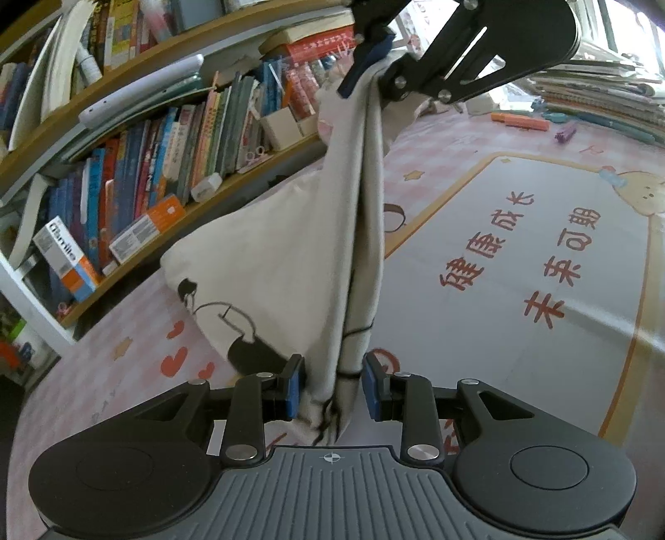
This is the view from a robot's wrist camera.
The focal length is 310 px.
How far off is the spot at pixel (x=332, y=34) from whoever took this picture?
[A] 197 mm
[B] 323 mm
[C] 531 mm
C
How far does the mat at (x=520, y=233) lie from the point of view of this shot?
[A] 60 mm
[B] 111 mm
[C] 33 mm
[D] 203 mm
D
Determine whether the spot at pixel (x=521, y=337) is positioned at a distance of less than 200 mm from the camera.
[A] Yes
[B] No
A
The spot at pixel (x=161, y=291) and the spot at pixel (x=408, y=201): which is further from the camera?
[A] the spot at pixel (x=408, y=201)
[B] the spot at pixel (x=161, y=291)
B
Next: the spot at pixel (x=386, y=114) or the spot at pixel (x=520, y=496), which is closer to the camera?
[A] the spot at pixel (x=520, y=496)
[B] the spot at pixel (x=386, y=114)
A
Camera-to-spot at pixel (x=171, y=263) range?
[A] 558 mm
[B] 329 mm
B
